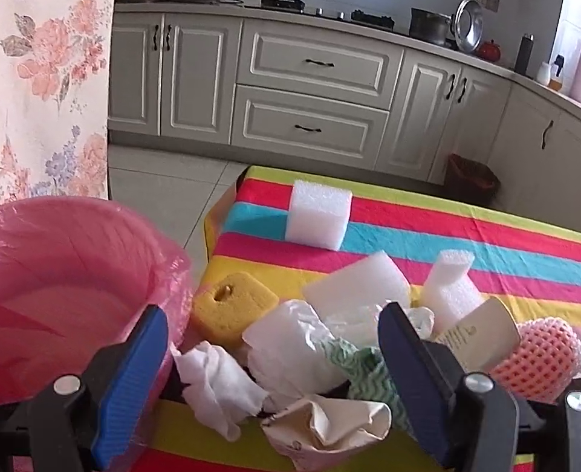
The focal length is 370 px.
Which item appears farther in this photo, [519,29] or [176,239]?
[519,29]

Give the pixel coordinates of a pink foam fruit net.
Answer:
(538, 360)

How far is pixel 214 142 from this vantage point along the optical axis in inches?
71.87

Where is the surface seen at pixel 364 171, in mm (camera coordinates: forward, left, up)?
(1856, -377, 326)

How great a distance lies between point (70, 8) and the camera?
1.223 ft

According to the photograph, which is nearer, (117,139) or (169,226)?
(169,226)

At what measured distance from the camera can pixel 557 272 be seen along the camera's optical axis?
18.19 inches

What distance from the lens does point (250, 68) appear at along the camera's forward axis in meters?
1.590

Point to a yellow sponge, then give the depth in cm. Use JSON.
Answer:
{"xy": [232, 303], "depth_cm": 30.4}

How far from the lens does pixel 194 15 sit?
145.0 cm

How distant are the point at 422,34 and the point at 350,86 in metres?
0.440

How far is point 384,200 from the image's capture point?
54.3cm

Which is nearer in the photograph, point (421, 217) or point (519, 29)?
point (421, 217)

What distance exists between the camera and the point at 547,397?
0.777ft

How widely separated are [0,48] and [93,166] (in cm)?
29.1

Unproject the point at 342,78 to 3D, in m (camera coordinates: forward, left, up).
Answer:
(1.591, -0.244, 0.715)

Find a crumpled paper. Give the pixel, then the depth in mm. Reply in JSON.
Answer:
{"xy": [329, 430], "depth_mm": 201}

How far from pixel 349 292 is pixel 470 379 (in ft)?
0.826

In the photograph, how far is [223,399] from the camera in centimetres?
21.2

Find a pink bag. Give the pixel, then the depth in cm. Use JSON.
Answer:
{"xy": [32, 296], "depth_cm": 34.0}

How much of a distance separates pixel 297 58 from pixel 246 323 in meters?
1.535
